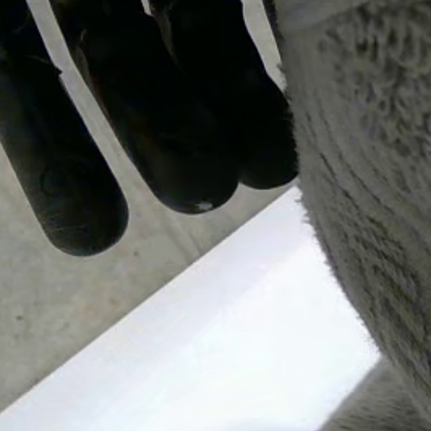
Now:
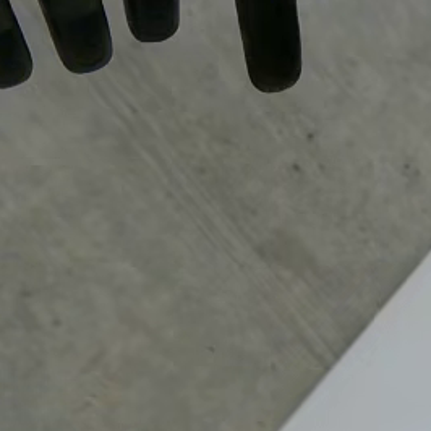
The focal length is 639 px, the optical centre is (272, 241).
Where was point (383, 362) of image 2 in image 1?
[234, 257]
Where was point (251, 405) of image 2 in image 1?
[107, 284]
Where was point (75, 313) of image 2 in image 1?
out of view
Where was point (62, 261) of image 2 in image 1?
out of view
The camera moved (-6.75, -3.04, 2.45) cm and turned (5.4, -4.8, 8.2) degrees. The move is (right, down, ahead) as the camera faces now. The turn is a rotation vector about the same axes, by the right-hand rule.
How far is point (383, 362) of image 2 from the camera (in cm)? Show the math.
Same point in image 1: (234, 257)
Lens distortion: small
Corrected for the turn = (234, 257) rotated by (-5.4, 4.8, -8.2) degrees = (294, 319)
Disparity in x = 294 − 383 = -89 px
Pixels from centre = 294 − 272 = 22 px
Depth = (focal length × move right − pixels from centre × move ahead) ÷ disparity = (639 × (-6.75) − 22 × 2.45) ÷ (-89) = (-4313.25 − 53.9) ÷ (-89) = -4367.15 ÷ (-89) = 49.1 cm
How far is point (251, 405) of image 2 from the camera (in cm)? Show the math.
Same point in image 1: (107, 284)
Lens distortion: small
Corrected for the turn = (107, 284) rotated by (-5.4, 4.8, -8.2) degrees = (173, 363)
Disparity in x = 173 − 251 = -78 px
Pixels from centre = 173 − 272 = -99 px
Depth = (focal length × move right − pixels from centre × move ahead) ÷ disparity = (639 × (-6.75) − (-99) × 2.45) ÷ (-78) = (-4313.25 − (-242.55)) ÷ (-78) = -4070.7 ÷ (-78) = 52.2 cm
